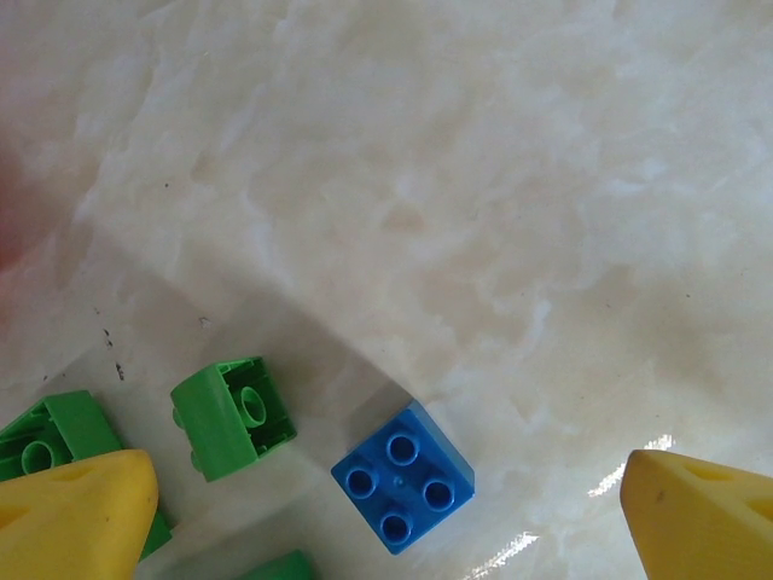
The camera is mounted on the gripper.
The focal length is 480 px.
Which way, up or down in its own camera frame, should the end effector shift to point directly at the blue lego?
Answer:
down
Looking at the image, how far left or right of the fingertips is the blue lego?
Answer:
right: 0.4 centimetres
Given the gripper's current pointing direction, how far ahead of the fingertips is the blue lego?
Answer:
approximately 3.3 centimetres
